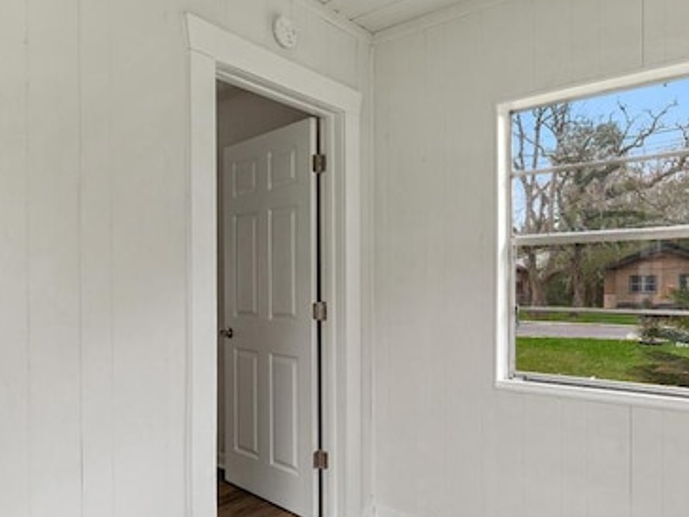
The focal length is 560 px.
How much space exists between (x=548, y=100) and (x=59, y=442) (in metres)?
2.27

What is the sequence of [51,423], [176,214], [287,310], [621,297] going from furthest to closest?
[287,310] → [621,297] → [176,214] → [51,423]

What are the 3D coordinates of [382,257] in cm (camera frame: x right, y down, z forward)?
(18, 0, 289)

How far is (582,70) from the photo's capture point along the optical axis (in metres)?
2.36

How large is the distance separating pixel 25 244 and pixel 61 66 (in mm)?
535

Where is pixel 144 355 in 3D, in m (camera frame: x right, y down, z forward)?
(-0.67, 0.32, 1.82)

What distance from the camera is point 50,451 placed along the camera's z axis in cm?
155

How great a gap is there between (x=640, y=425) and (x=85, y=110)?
2.26m

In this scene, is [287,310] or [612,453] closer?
[612,453]

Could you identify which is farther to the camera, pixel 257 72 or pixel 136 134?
pixel 257 72

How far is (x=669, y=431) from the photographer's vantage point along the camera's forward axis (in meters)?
2.16

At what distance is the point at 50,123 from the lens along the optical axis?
159 centimetres

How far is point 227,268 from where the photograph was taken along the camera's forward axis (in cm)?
335

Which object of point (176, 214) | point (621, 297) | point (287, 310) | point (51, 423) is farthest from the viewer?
point (287, 310)

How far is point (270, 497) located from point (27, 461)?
1756mm

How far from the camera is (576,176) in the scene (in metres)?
2.46

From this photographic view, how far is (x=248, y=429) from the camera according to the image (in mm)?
3195

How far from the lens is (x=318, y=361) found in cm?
281

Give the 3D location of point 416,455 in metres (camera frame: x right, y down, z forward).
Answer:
(0.34, 0.97, 2.77)

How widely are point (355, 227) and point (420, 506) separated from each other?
1.40 metres

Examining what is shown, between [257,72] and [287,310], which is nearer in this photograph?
[257,72]

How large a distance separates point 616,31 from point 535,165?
0.58 metres

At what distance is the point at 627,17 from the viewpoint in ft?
7.46
